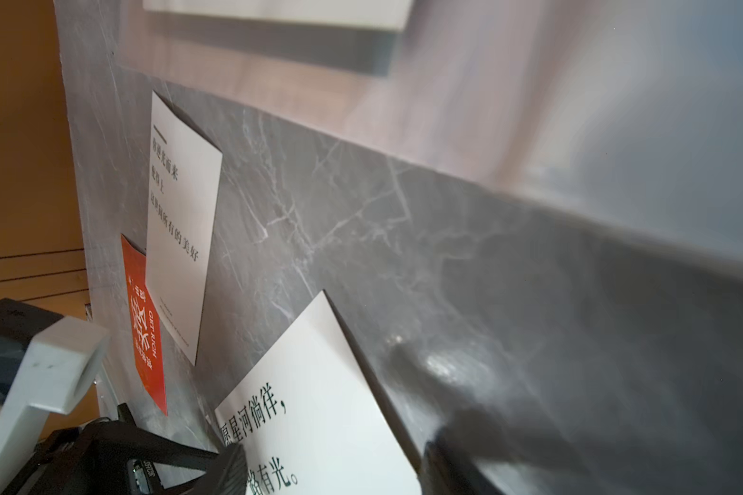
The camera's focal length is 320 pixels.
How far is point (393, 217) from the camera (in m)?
0.093
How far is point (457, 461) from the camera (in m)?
0.091
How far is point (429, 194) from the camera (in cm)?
8.4
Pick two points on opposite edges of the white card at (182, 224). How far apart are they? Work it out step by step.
Physical size ≈ 14.4 cm
Edges: (179, 346), (186, 125)
Size in the image = √((186 - 179)² + (346 - 125)²) = 221 px
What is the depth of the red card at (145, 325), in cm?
30.3
